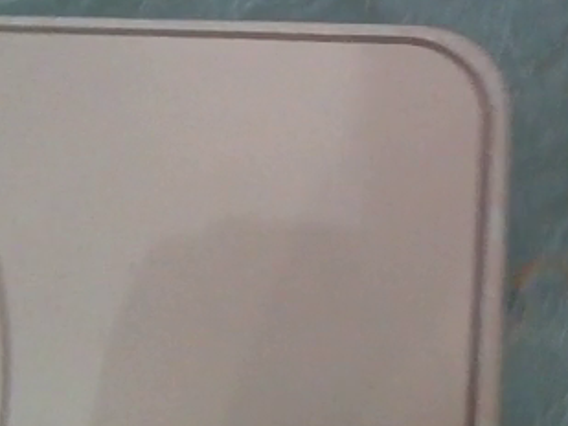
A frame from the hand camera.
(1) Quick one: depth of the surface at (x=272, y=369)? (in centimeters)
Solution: 18.5 centimeters
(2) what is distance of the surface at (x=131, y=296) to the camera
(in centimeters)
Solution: 20.0 centimeters
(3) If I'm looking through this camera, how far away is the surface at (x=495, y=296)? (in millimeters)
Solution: 180 millimeters
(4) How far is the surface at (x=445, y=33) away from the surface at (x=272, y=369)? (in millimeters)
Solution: 110 millimeters
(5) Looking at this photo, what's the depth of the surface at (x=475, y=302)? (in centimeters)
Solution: 18.0 centimeters
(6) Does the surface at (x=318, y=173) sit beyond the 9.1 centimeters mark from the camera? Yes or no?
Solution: yes
